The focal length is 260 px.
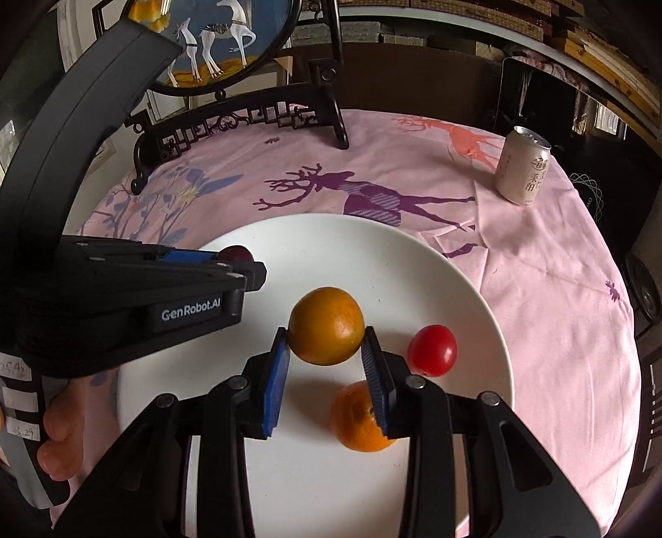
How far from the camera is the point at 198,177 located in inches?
12.81

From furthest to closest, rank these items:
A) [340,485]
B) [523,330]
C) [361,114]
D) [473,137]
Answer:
[361,114], [473,137], [523,330], [340,485]

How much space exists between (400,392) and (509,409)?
38mm

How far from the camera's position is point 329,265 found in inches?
7.69

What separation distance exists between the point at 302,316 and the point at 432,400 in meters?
0.07

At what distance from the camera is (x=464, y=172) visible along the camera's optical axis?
0.943 ft

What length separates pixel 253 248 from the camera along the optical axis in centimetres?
19.8

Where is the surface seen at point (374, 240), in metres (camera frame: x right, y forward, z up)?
(0.035, 0.189, 0.022)

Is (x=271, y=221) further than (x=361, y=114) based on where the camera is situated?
No

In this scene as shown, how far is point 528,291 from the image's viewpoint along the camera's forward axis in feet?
0.56

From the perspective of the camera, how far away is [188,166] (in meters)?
0.36

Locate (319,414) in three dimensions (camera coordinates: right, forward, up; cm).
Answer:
(-0.5, 13.6, -8.7)

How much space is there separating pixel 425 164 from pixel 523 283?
0.20 meters

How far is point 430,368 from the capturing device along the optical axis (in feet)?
0.42

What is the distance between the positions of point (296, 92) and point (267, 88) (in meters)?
0.05

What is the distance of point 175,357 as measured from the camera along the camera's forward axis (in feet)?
0.52

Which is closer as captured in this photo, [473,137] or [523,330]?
[523,330]

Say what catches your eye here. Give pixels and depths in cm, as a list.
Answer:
- orange tangerine (358, 418): 10.5 cm
- yellow-orange citrus fruit (327, 325): 10.5 cm
- red cherry tomato (432, 350): 12.8 cm
